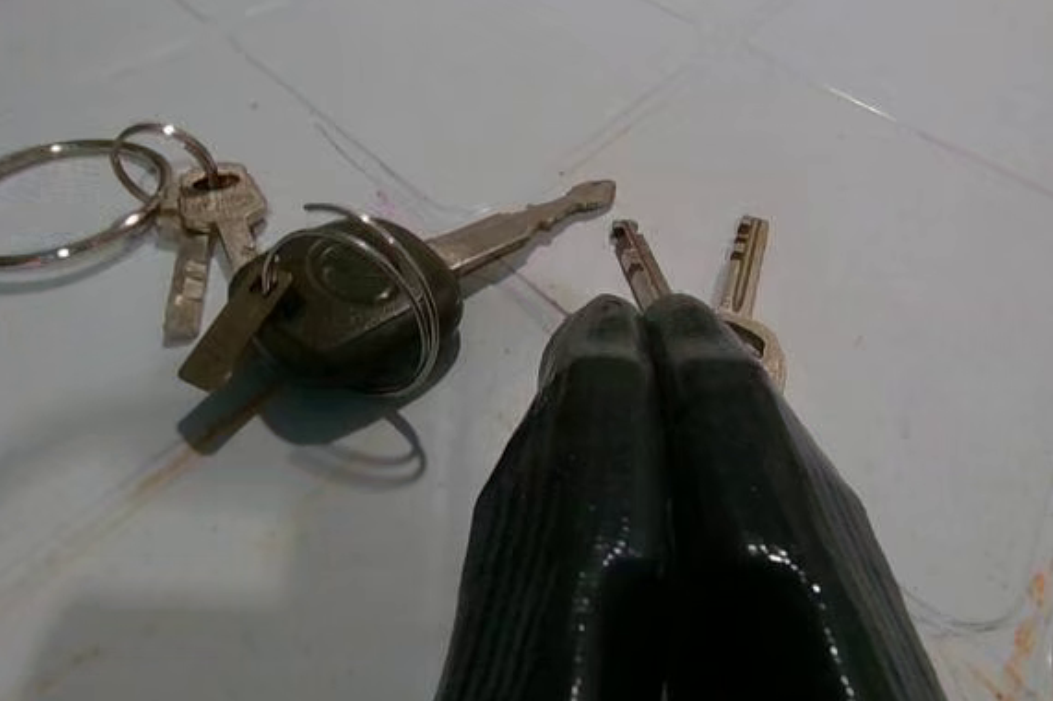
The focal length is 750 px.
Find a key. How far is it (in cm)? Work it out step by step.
Position in the image: (229, 209)
Endpoints: (202, 232), (254, 180)
Size in pixels = √((254 − 202)² + (232 − 180)²) = 74 px
Real size ≈ 1.5 cm
Distance from the camera = focal length × real size / size in pixels = 750 × 1.5 / 74 = 15.2 cm
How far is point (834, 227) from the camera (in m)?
0.152
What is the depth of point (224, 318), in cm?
10.8
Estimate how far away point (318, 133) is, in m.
0.166
